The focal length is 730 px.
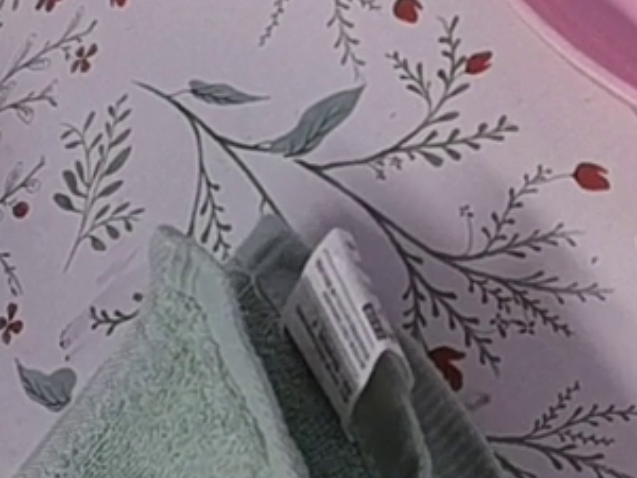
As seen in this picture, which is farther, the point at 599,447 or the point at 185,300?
the point at 185,300

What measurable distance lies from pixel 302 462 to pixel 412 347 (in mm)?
36

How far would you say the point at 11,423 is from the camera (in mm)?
206

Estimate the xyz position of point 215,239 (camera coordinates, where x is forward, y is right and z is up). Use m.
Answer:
(0.191, -0.027, 0.000)

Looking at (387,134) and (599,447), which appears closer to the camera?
(599,447)

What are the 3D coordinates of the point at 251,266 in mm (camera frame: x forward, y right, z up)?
(183, -17, -7)

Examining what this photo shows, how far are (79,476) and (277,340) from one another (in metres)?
0.068

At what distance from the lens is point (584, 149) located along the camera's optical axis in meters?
0.156

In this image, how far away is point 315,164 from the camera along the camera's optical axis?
0.185 m

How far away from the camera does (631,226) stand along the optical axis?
146 mm

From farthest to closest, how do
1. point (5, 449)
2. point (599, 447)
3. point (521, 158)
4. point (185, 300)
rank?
point (5, 449) > point (185, 300) > point (521, 158) > point (599, 447)

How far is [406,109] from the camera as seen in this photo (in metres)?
0.178

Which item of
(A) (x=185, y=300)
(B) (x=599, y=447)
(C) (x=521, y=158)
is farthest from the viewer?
(A) (x=185, y=300)

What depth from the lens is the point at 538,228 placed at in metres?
0.155

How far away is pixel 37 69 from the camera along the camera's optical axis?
25.0cm

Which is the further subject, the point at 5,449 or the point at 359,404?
the point at 5,449

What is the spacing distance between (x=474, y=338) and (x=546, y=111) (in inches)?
2.21

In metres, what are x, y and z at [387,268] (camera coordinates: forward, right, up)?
(0.168, 0.016, -0.007)

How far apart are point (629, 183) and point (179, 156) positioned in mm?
122

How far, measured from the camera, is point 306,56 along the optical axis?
197mm

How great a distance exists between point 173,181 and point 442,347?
0.304 feet

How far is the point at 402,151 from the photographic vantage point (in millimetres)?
175

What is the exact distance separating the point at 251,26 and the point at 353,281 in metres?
0.098
